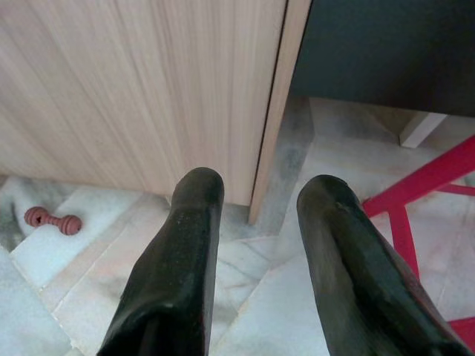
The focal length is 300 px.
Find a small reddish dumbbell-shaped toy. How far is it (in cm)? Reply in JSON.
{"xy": [37, 216], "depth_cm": 59.3}
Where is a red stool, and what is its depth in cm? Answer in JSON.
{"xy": [456, 163], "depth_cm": 42.4}
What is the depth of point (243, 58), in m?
0.266
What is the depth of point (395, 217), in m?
0.543
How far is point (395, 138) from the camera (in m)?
0.797
